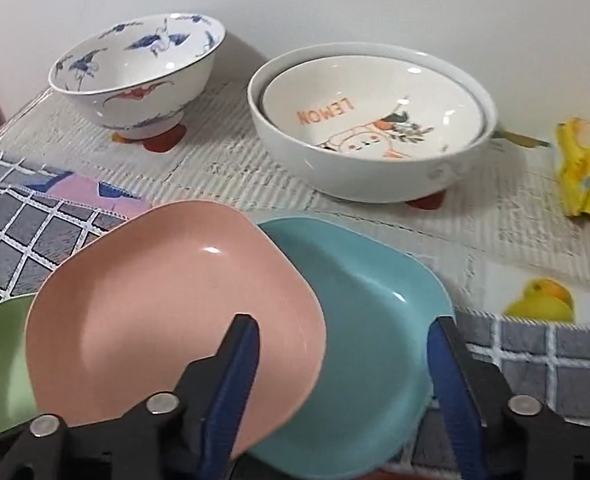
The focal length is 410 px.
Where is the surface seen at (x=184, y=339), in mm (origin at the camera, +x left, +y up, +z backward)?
(57, -51, -203)

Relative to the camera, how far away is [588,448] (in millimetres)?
57

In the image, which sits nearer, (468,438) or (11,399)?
(468,438)

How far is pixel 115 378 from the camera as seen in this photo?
7.51 inches

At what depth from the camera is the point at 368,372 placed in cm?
21.9

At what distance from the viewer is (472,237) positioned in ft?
0.940

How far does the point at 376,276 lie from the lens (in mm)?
249

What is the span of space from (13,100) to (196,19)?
1.543 feet

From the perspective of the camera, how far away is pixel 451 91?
0.332m

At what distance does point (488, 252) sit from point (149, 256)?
22.8cm

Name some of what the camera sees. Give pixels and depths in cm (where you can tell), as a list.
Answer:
- blue-patterned bowl [139, 73]
- pink plate [162, 321]: 21.0 cm
- teal plate [369, 354]: 22.5 cm

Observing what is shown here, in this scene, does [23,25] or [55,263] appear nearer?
[55,263]

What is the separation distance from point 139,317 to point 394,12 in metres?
0.344

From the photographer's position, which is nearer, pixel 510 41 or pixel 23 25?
pixel 510 41

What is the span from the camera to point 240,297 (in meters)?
0.210

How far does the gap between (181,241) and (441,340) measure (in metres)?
0.168

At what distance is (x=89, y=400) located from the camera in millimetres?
180

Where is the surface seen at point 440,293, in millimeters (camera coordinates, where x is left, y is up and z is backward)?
(-81, -31, -219)
